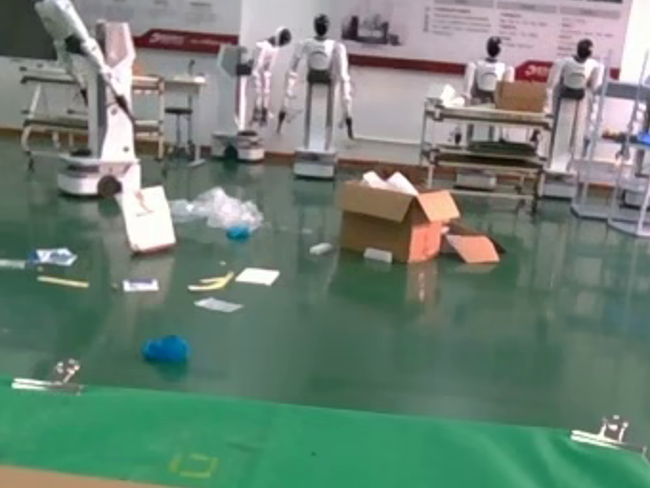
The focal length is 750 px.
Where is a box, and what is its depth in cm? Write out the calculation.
Position in the image: (398, 224)
Opposite edges: (342, 218), (441, 229)
Size in the image = √((441 − 342)² + (229 − 218)²) = 100 px
Actual size ≈ 58.3 cm
Distance = focal length × actual size / size in the image = 750 × 58.3 / 100 = 437.2 cm
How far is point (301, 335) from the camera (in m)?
3.161
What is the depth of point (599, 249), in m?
5.126
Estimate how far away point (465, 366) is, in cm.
304.3
